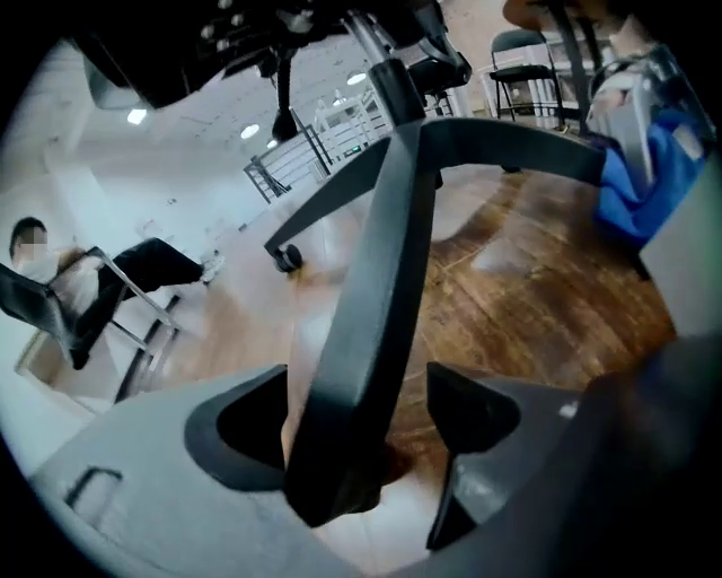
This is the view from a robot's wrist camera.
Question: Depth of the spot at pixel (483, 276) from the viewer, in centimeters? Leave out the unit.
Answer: 17.6

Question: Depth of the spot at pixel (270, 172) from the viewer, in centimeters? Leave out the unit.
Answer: 292.2

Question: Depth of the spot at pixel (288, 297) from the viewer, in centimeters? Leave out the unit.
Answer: 33.7

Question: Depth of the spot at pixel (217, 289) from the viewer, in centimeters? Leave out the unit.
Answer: 75.3

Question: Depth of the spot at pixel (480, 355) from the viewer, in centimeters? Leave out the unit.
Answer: 12.7

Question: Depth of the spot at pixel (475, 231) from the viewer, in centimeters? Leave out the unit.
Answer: 22.7

